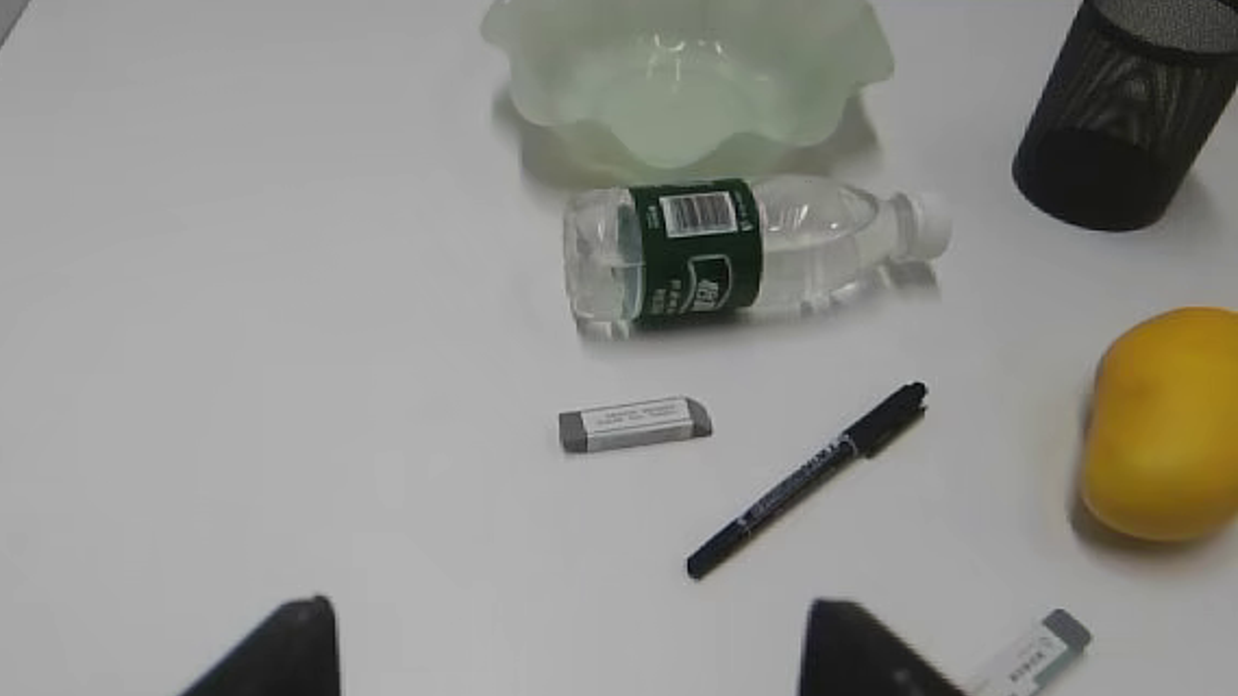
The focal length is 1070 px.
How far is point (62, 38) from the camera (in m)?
0.641
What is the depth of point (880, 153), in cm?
58.1
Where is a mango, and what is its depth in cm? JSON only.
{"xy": [1162, 427], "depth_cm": 39.7}
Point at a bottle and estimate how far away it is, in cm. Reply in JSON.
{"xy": [655, 253], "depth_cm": 45.6}
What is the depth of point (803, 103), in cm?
59.1
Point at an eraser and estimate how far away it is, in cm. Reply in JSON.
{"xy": [669, 418], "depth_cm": 44.5}
